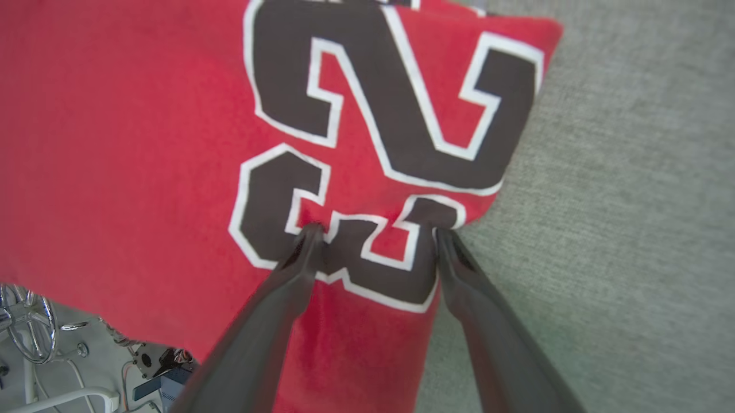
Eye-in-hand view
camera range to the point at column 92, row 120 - 4.6 inches
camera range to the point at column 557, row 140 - 3.1 inches
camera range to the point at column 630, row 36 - 2.7 inches
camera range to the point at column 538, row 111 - 3.1 inches
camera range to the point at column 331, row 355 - 4.2 inches
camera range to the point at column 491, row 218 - 3.5 inches
